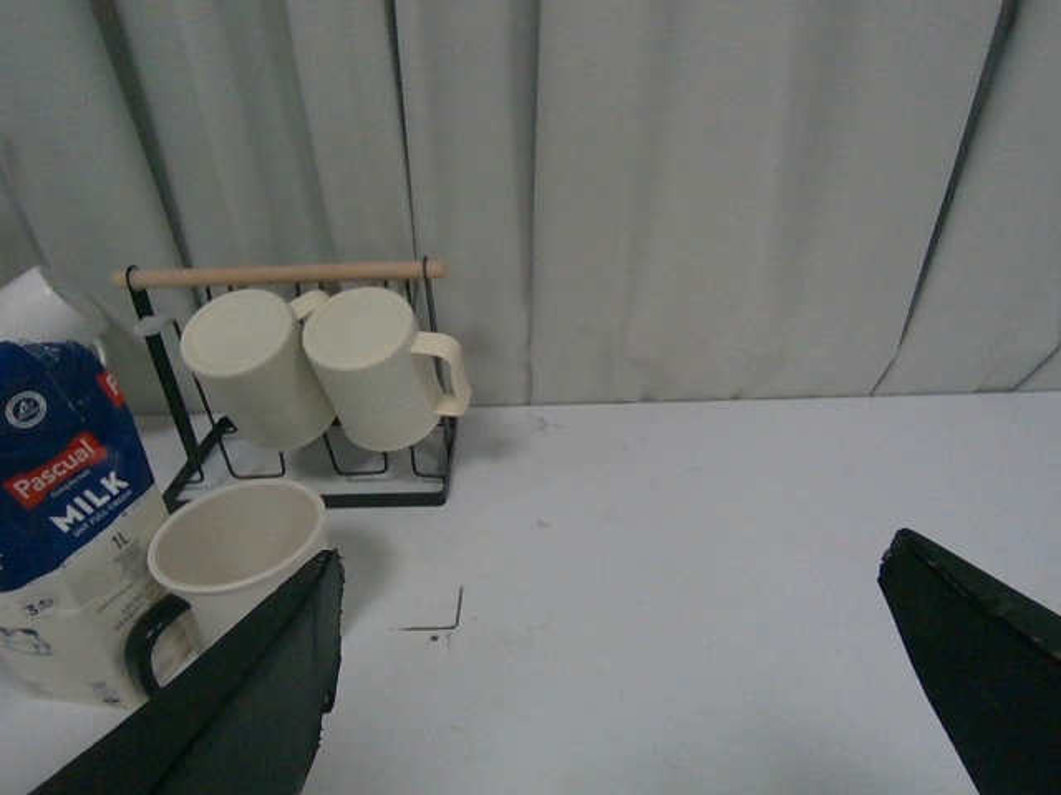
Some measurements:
| the cup at (367, 346) depth estimate | 0.42 m |
| width (the cup at (367, 346)) | 0.09 m |
